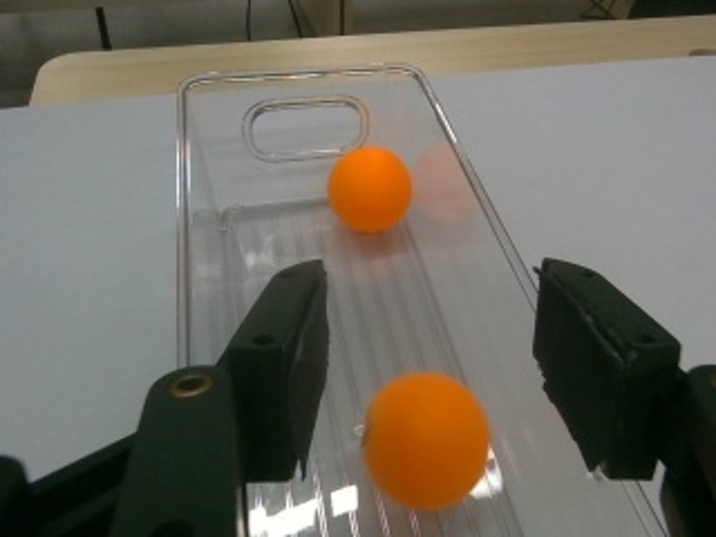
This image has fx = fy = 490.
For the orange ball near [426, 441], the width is 40mm.
